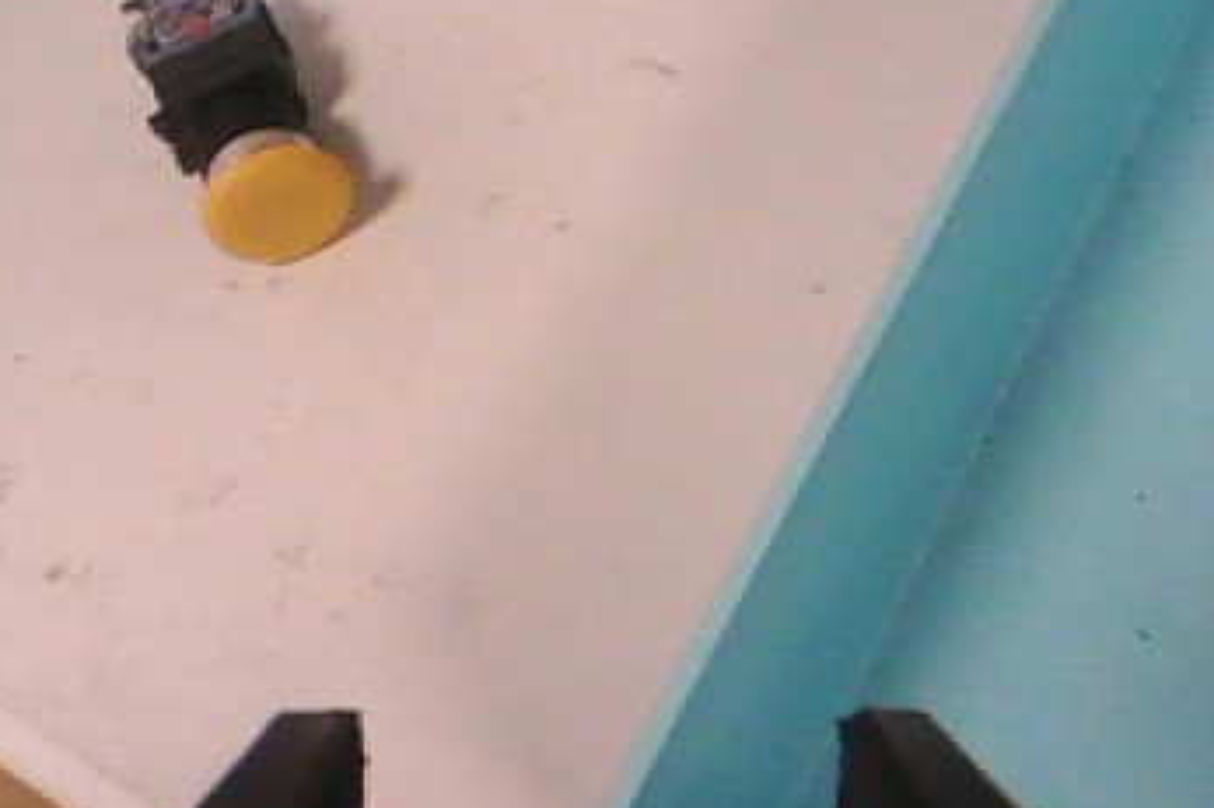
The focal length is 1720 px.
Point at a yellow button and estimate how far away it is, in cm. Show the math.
Pixel: (278, 201)
Opposite edges: (204, 228), (350, 179)
Span in the image = √((350 - 204)² + (228 - 179)²) = 154 px
Actual span ≈ 3.8 cm
Distance = focal length · actual span / span in the image = 1720 · 3.8 / 154 = 42.4 cm
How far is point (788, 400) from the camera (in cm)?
40.4
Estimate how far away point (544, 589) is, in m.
0.393
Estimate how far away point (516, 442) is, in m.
0.410
